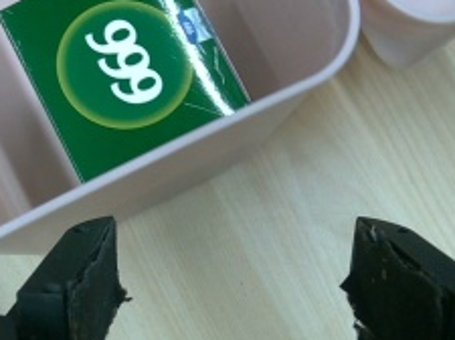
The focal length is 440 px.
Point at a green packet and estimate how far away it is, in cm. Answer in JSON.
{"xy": [116, 45], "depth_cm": 17.5}
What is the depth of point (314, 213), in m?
0.256
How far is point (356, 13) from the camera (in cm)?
13.0
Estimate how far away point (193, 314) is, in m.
0.245
